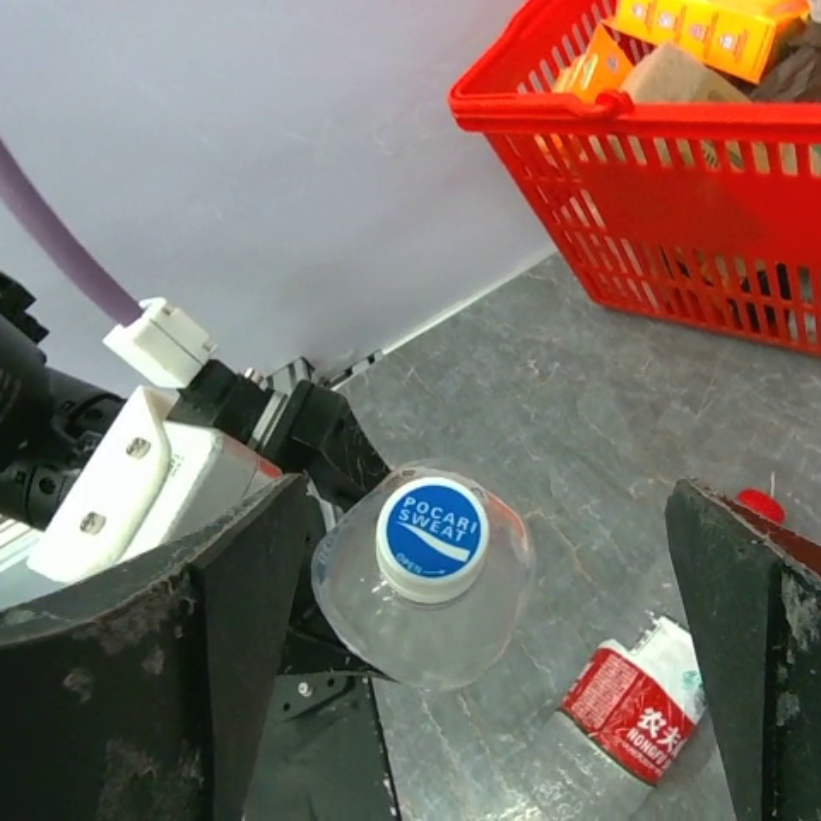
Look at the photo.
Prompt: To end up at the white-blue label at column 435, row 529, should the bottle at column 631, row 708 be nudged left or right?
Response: Left

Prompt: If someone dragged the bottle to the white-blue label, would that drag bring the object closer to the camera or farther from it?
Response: Closer

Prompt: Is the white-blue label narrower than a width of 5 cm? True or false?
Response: True

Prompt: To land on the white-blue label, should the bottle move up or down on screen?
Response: Up

